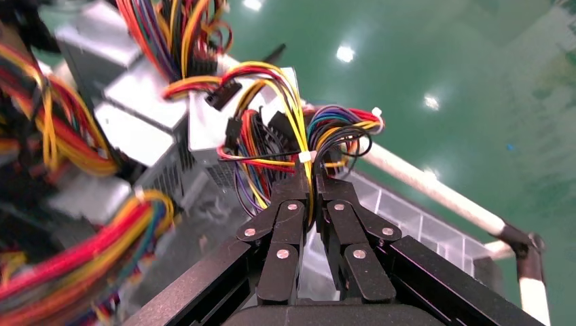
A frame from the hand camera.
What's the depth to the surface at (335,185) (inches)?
Maybe 5.3 inches.
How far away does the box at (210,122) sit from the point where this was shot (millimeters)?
The camera is 231 millimeters from the box at (210,122).
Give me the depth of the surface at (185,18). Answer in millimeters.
Around 236 millimeters.
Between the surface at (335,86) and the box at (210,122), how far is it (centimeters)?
About 182.6 centimeters, straight-line.
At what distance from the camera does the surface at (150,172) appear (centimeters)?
21.9 centimeters or so.
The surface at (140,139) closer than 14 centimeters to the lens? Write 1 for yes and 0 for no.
0
